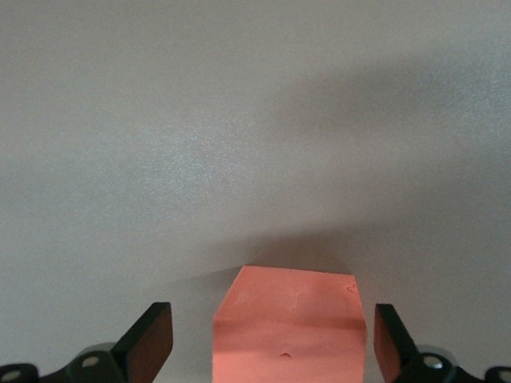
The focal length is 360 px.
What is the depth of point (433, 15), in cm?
17.3
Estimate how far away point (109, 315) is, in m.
0.21
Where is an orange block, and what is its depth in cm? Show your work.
Pixel: (287, 333)
Edges: (213, 335), (366, 335)
Size in the image = 366 - 213 = 153 px
Actual size ≈ 6.1 cm
Distance from the camera = focal length · actual size / size in the image = 360 · 6.1 / 153 = 14.4 cm
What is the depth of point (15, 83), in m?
0.19
